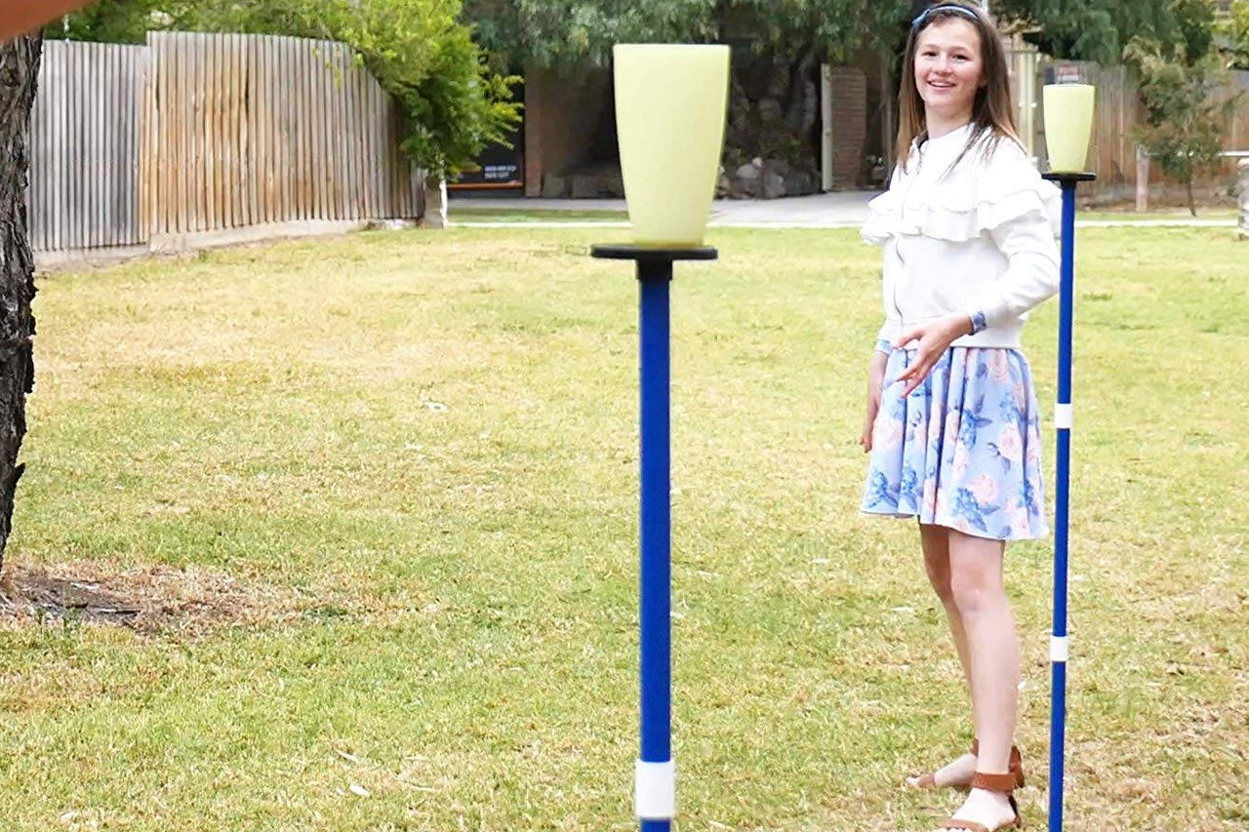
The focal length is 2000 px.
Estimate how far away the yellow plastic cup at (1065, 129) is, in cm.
406.6
